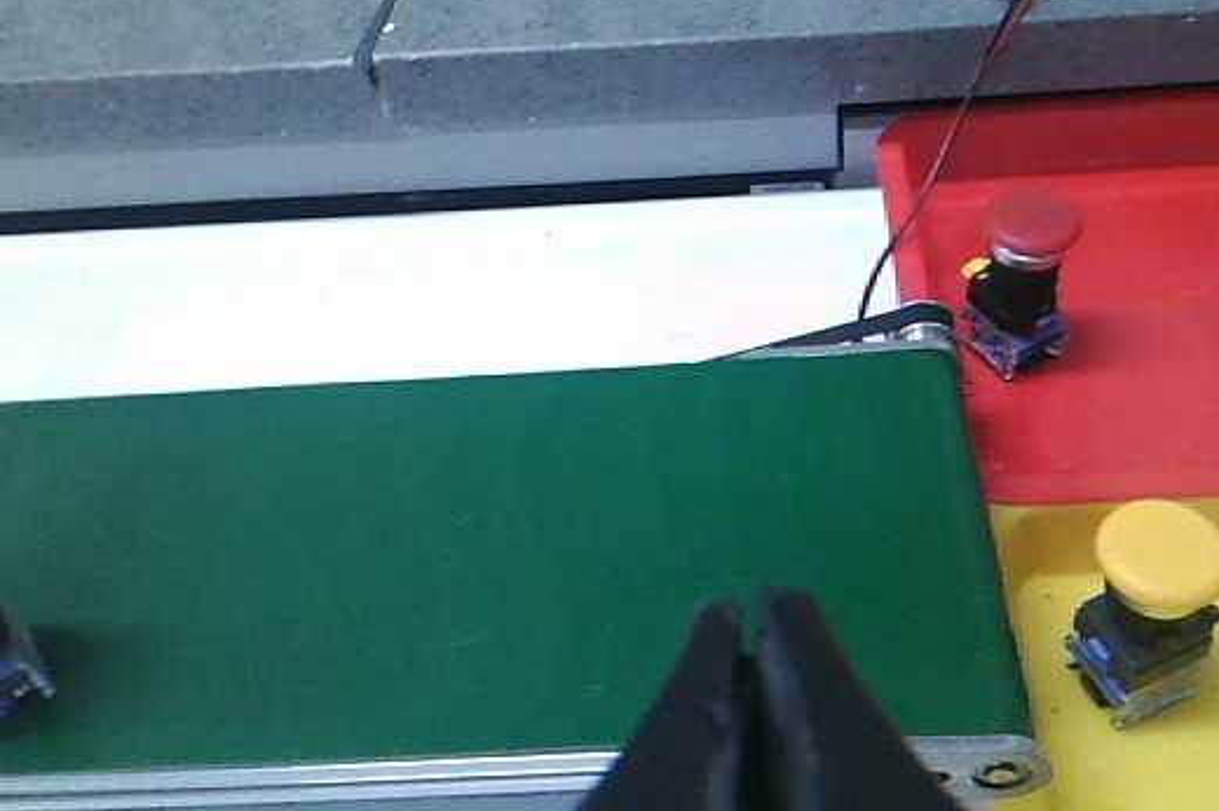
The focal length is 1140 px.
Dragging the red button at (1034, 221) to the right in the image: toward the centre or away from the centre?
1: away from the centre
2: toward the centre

1: away from the centre

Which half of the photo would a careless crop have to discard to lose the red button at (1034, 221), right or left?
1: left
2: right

2: right

